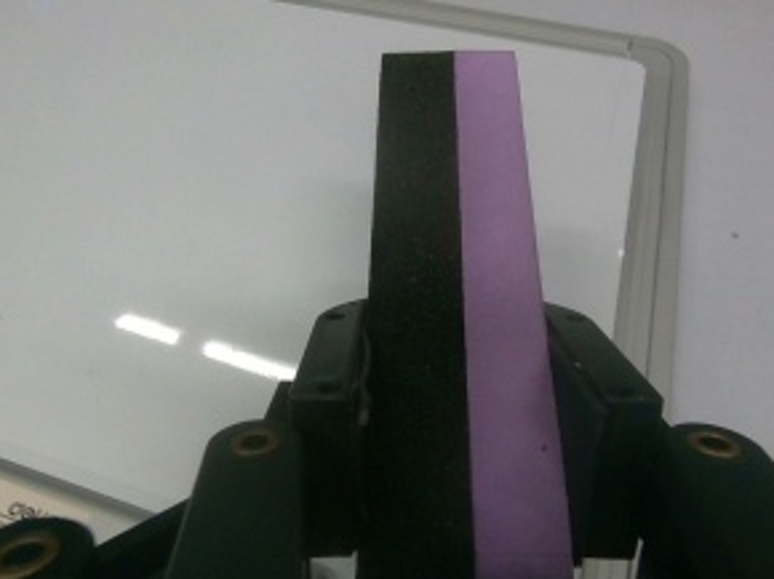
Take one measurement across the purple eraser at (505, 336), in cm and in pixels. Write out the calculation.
Actual size ≈ 1.3 cm
Edges: (465, 339), (545, 335)
Size in the image = sqrt((545 - 465)^2 + (339 - 335)^2) = 80 px
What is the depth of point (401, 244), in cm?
10.6
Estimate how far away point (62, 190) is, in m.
0.211
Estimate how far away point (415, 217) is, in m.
0.111
